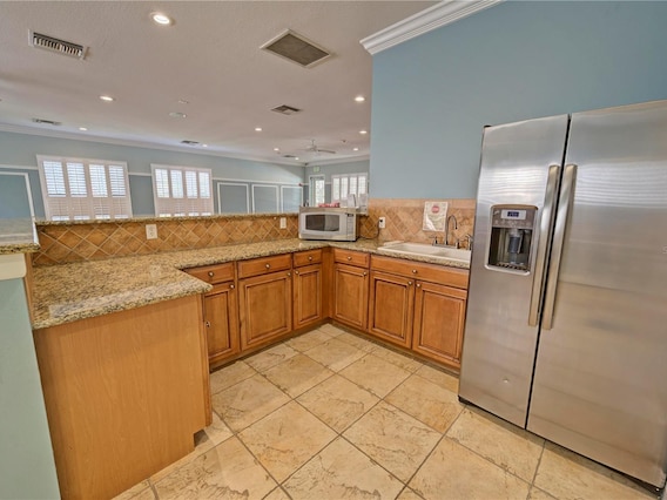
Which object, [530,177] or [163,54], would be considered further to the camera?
[163,54]

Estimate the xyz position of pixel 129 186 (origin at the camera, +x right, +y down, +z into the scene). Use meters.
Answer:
(-5.16, -1.62, 7.04)

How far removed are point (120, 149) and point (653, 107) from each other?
8891 millimetres

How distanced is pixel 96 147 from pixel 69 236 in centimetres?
647

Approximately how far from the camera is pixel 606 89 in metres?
1.75

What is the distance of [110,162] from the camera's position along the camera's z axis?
264 inches

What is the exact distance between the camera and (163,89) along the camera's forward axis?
12.0 ft

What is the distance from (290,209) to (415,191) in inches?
338

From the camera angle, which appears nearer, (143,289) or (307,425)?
(143,289)

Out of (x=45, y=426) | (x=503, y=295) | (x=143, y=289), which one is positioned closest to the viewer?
(x=45, y=426)

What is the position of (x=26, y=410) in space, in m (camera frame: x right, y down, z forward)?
(-1.08, 0.56, 0.97)

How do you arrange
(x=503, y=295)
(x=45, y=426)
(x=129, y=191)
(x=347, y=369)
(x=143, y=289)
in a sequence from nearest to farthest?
(x=45, y=426), (x=143, y=289), (x=503, y=295), (x=347, y=369), (x=129, y=191)

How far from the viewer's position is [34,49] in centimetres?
263

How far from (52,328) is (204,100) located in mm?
4003

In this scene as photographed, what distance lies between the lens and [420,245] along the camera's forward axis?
2.65 meters

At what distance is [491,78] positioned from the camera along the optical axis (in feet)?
7.18

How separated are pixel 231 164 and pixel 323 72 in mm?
6794

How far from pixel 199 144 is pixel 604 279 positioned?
842cm

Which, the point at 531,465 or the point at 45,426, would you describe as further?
the point at 531,465

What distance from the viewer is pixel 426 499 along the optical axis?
128 cm

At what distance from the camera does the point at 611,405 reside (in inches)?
54.0

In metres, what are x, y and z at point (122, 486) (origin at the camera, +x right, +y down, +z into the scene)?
(-0.96, 1.08, 1.27)

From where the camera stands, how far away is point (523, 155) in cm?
149
